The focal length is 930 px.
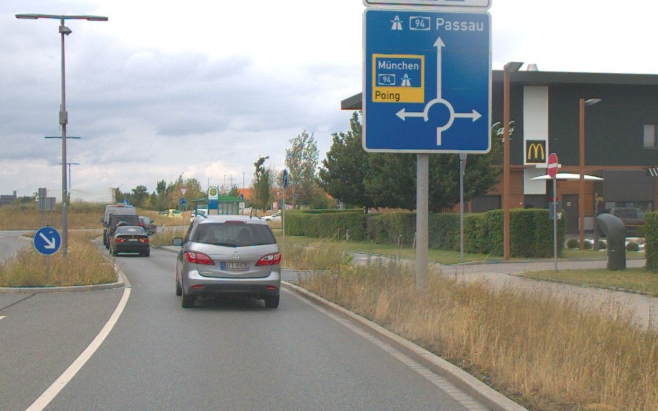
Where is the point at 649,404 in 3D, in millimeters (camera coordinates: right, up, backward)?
(2525, -1498, -7394)

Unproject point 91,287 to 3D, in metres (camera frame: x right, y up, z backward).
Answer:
(-5.12, -1.70, -19.95)

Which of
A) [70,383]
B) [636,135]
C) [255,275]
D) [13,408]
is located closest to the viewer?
[13,408]

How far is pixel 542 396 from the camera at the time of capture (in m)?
7.47

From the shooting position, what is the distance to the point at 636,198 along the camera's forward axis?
187 feet

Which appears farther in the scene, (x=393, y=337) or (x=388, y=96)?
(x=388, y=96)

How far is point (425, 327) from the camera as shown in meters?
11.9

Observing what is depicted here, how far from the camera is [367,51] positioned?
17652mm

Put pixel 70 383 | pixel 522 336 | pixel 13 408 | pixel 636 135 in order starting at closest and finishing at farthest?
pixel 13 408 < pixel 70 383 < pixel 522 336 < pixel 636 135

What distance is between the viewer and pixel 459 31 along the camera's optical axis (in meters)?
17.9

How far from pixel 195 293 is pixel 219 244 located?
0.87 metres

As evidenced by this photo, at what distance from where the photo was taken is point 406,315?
43.5ft

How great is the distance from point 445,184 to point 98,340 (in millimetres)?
26514

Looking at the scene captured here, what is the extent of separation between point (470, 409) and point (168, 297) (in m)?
12.0

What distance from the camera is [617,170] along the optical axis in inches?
2261

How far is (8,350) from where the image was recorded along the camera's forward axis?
36.4 feet

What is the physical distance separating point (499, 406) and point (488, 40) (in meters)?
11.4

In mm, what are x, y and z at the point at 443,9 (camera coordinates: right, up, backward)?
(2189, 3565, -17877)

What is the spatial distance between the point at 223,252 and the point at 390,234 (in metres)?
28.7

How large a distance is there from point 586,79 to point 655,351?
48.8 metres

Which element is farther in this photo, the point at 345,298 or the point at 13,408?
the point at 345,298

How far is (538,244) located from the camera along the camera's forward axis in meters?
30.6

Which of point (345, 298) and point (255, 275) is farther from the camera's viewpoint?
point (345, 298)
